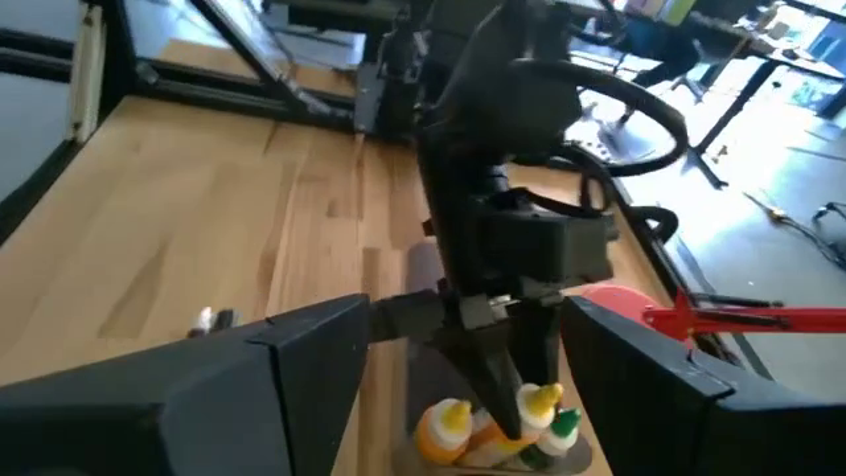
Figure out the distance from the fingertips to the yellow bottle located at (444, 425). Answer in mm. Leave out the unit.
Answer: 208
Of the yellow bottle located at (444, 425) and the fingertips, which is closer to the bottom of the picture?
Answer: the yellow bottle located at (444, 425)
